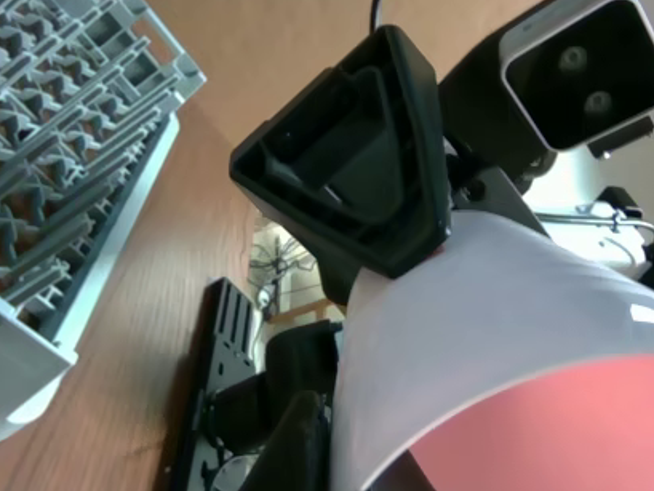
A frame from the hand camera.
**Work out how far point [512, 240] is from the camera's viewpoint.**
About 9.0 cm.

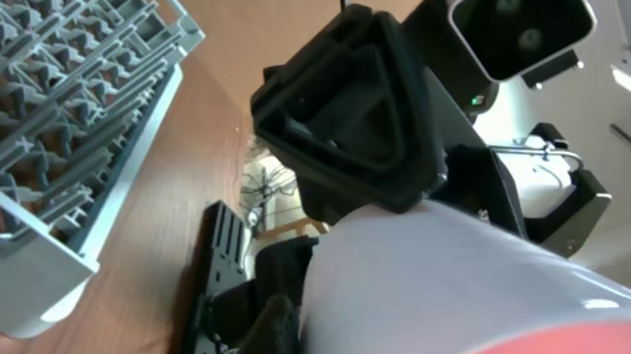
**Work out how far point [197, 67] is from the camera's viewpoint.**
About 85.1 cm.

